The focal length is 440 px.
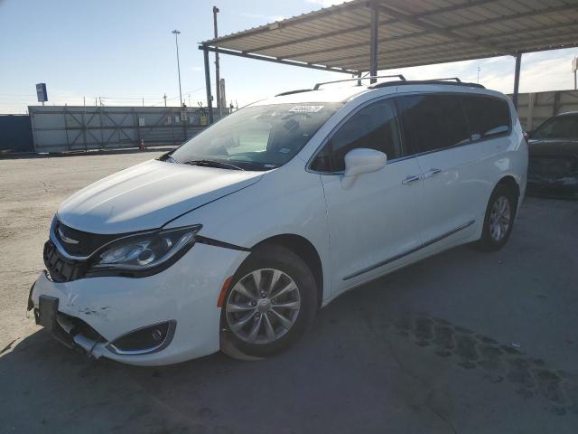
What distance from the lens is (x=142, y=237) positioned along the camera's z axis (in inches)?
92.7

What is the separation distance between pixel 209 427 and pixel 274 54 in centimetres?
1066

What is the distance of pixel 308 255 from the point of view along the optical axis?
9.49ft

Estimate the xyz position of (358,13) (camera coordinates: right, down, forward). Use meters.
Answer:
(1.28, -3.76, 8.19)

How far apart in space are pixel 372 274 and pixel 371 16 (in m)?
5.99

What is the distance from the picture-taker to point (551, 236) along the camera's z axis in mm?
5441

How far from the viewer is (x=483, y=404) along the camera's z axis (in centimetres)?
235

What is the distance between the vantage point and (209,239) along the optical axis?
238 cm

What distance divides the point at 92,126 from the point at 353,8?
23510 millimetres

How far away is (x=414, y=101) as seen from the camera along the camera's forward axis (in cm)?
371

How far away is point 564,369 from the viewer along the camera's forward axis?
2.65m

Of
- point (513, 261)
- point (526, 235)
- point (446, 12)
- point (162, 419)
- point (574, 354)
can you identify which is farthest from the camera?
point (446, 12)

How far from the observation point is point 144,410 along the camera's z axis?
2348mm

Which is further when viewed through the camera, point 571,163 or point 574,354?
point 571,163

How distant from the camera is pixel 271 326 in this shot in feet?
9.08

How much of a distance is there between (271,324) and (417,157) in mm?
1811

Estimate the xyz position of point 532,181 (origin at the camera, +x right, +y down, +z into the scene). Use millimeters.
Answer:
(4057, -595, 7395)

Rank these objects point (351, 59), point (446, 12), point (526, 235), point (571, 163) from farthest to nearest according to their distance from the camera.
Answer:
1. point (351, 59)
2. point (446, 12)
3. point (571, 163)
4. point (526, 235)

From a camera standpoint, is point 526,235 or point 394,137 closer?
point 394,137

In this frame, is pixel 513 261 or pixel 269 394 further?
pixel 513 261

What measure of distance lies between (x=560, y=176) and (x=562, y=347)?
5.09 m

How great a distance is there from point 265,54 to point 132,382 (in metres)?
10.2

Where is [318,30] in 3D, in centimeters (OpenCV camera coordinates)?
(61, -388, 922)
